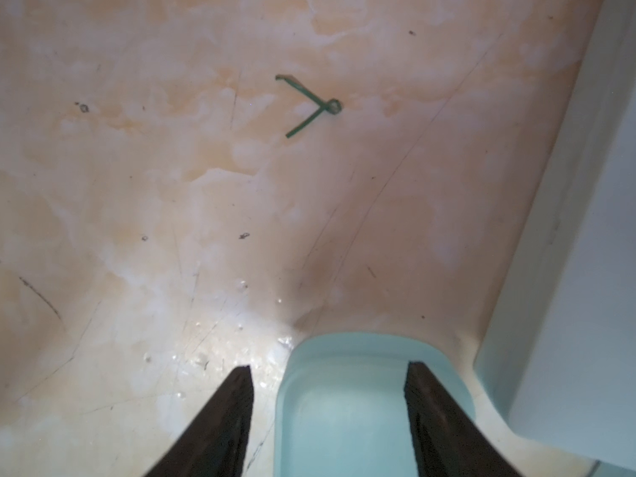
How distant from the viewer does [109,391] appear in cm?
12.4

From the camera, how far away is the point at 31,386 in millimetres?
126

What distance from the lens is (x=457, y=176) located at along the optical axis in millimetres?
102

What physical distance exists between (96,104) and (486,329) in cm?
16.8

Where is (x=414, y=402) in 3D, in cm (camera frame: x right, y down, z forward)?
(3.0, 4.7, 8.9)

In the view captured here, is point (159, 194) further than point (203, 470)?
Yes

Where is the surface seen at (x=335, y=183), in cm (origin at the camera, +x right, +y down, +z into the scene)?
(0.7, -1.9, 10.4)

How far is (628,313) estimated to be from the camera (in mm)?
87

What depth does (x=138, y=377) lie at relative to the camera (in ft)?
0.40

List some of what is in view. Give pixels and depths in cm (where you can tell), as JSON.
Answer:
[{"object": "small bent green wire", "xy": [326, 107]}, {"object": "teal pencil case", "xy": [355, 436], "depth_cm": 11.6}]

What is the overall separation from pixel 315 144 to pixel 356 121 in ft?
0.05

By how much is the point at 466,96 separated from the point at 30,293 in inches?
7.22

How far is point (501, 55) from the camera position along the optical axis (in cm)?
9.4

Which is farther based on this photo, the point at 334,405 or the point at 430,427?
the point at 334,405

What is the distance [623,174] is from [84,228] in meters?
0.18

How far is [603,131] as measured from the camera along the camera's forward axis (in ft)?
0.27

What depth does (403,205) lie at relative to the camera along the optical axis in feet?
0.34

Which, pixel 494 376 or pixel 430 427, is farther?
pixel 494 376
